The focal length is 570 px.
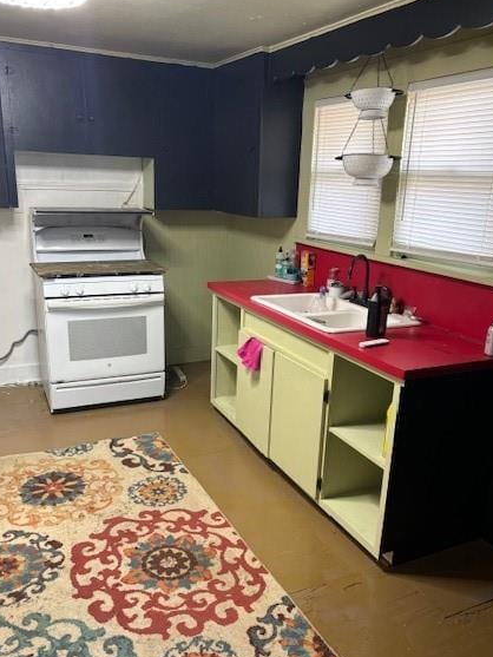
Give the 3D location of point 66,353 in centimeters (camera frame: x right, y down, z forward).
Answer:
(-112, 15, 351)

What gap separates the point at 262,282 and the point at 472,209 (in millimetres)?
1503

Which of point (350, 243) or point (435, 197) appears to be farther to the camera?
point (350, 243)

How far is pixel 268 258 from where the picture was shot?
408cm

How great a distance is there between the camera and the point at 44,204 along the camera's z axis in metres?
3.94

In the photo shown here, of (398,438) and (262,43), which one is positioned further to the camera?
(262,43)

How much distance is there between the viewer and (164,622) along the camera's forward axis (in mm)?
1920

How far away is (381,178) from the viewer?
2.92 metres

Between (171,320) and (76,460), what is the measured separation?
1.75m

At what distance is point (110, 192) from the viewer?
4150 mm

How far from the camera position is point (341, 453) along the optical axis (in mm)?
2606

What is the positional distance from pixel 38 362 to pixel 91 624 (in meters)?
2.57

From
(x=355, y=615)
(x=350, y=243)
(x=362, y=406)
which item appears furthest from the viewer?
(x=350, y=243)

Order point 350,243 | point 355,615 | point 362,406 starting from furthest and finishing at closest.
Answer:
point 350,243 > point 362,406 > point 355,615

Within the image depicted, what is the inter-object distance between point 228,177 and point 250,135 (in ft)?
1.36

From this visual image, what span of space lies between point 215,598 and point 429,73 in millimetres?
2414

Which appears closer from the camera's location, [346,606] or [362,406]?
[346,606]

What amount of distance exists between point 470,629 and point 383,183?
2.06m

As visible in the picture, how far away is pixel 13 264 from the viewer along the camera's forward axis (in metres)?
3.92

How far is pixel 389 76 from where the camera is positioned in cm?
284

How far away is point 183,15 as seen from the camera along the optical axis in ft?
9.45

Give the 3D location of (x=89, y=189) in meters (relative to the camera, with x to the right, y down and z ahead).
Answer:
(-1.13, -0.99, 4.07)

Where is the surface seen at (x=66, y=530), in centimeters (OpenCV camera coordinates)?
(-77, 87, 242)
